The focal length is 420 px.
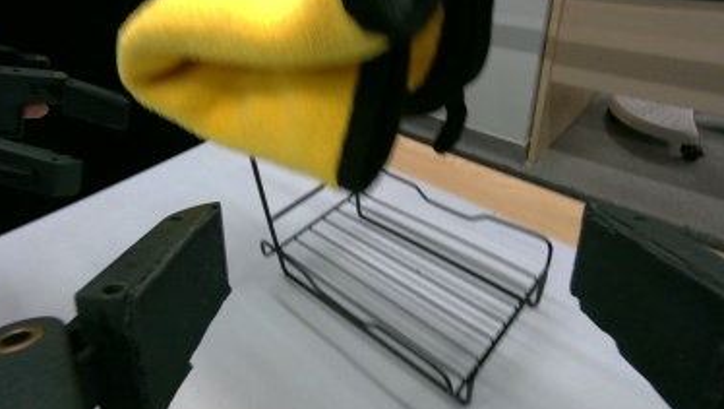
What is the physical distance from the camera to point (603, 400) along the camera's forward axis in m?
0.282

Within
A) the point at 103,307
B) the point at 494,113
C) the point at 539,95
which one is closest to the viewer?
the point at 103,307

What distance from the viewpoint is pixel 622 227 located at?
8.1 centimetres

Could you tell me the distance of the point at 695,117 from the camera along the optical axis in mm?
1673

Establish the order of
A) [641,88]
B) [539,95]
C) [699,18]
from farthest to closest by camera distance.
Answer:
[539,95] → [641,88] → [699,18]

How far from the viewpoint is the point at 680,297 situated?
0.224 feet

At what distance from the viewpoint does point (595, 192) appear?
1400mm

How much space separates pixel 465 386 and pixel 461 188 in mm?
259

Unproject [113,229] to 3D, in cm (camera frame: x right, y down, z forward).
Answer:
(-28.0, 2.8, 47.1)

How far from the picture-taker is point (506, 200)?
0.483 metres

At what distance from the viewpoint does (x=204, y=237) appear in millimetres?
85

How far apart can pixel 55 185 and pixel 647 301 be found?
26.3 cm

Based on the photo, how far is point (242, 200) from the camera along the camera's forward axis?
0.497m

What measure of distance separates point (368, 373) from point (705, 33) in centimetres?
125.9

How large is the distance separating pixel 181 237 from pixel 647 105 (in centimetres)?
191.8

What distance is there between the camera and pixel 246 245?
0.435 metres

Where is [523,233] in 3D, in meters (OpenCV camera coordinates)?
(0.159, 0.028, 0.414)

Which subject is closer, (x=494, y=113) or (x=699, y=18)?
(x=699, y=18)

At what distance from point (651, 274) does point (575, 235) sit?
15.48 inches

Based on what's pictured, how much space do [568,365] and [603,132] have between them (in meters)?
1.646

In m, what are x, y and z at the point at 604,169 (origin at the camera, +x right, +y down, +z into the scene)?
(0.865, -0.125, 1.490)

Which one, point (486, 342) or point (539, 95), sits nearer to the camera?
point (486, 342)

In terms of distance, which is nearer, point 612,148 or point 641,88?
point 641,88
